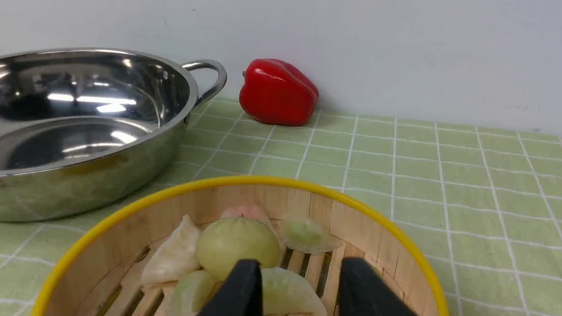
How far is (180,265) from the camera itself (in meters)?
0.306

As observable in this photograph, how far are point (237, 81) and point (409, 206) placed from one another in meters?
0.302

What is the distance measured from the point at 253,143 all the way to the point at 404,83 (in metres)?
0.201

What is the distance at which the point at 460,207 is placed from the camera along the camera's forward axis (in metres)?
0.423

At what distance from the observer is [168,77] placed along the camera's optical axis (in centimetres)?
50.8

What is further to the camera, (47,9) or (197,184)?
(47,9)

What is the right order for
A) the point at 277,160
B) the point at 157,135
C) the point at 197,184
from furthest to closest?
the point at 277,160 > the point at 157,135 > the point at 197,184

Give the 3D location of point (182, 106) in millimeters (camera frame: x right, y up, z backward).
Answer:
(-100, 52, -473)

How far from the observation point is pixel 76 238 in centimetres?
38.6

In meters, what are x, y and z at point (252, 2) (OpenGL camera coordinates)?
(-0.034, 0.185, -0.556)

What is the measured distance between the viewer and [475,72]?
1.760ft

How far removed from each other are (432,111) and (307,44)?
17.6cm

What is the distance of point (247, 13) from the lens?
0.565 m

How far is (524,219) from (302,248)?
214mm

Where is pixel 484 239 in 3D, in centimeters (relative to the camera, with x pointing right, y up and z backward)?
(17.1, -6.8, -38.6)

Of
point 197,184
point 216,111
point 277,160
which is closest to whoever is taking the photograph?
point 197,184

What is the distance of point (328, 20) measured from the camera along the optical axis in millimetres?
546

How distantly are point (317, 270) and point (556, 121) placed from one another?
15.32 inches

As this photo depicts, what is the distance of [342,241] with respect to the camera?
35.0 cm

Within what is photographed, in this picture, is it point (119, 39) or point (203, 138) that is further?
point (119, 39)

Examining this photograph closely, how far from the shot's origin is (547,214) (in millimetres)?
416

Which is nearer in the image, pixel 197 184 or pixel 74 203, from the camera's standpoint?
pixel 197 184

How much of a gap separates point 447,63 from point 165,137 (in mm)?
336
